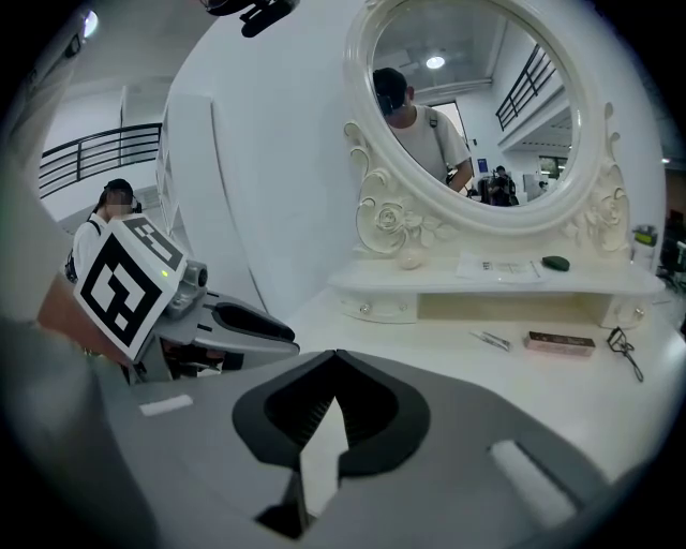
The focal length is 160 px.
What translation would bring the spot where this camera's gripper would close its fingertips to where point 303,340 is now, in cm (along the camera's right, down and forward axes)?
(-6.8, 9.1, 20.6)

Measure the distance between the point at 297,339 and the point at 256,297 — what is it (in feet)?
2.289

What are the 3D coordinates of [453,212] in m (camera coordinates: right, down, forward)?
(0.213, -0.108, 0.258)

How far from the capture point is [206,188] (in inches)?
24.58

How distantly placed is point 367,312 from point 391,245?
166 millimetres

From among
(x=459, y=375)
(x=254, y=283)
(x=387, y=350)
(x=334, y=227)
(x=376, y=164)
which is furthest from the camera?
(x=254, y=283)

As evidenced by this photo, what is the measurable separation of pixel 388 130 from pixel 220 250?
0.863m

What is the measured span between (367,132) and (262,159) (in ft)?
1.471

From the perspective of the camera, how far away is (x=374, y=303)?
29.7 cm

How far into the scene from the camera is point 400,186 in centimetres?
29.8

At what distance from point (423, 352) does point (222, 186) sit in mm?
1064

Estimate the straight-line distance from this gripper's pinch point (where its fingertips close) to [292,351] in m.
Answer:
0.061

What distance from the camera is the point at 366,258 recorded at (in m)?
0.408

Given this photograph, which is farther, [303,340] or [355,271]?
[355,271]

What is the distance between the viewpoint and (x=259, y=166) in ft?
1.744

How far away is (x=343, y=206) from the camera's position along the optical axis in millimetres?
429

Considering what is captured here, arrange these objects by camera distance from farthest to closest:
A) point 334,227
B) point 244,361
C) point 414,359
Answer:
1. point 334,227
2. point 414,359
3. point 244,361

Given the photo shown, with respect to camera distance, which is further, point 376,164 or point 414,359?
point 376,164

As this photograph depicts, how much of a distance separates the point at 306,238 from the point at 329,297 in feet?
0.726

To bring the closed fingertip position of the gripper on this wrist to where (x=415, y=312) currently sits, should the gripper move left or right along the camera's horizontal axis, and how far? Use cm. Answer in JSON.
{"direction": "right", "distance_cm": 14.5}

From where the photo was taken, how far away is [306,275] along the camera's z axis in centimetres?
61.3

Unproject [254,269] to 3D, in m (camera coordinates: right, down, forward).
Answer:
(-0.471, -0.004, 0.829)

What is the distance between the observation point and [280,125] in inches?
16.45

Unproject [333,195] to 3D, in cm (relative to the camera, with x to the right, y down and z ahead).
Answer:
(-1.8, -21.0, 43.0)

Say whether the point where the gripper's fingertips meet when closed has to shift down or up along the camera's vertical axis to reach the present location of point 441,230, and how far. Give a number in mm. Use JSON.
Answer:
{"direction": "up", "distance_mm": 136}

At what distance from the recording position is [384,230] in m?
0.343

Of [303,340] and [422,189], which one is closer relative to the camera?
[422,189]
